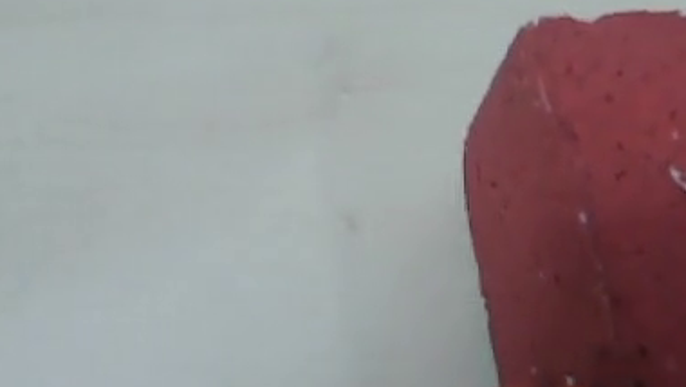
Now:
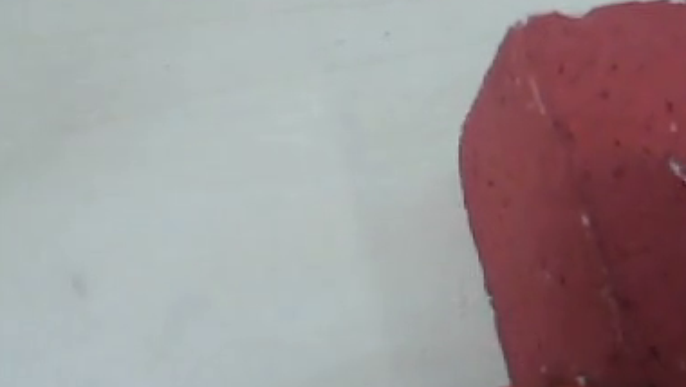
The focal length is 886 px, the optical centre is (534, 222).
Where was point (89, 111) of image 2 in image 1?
[336, 79]
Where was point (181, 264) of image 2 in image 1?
[409, 217]
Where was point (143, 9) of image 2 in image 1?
out of view
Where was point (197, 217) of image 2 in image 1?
[422, 178]
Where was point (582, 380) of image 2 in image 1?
moved
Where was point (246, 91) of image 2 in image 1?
[462, 73]
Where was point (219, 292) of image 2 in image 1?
[439, 243]
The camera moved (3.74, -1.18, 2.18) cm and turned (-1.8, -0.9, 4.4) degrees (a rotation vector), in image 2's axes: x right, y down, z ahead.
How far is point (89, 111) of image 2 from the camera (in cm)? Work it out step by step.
Match in image 1: (336, 79)
Lens distortion: small
With the camera's turn undone = (336, 79) rotated by (1.8, 0.9, -4.4) degrees = (338, 66)
Disparity in x = 338 − 89 = 249 px
Pixels from centre = 338 − 534 = -196 px
Depth = (focal length × move right − pixels from centre × move ahead) / disparity = (886 × 3.74 − (-196) × 2.18) / 249 = (3313.64 − (-427.28)) / 249 = 3740.92 / 249 = 15.0 cm
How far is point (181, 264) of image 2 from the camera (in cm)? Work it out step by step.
Match in image 1: (409, 217)
Lens distortion: small
With the camera's turn undone = (409, 217) rotated by (1.8, 0.9, -4.4) degrees = (422, 198)
Disparity in x = 422 − 181 = 241 px
Pixels from centre = 422 − 534 = -112 px
Depth = (focal length × move right − pixels from centre × move ahead) / disparity = (886 × 3.74 − (-112) × 2.18) / 241 = (3313.64 − (-244.16)) / 241 = 3557.8 / 241 = 14.8 cm
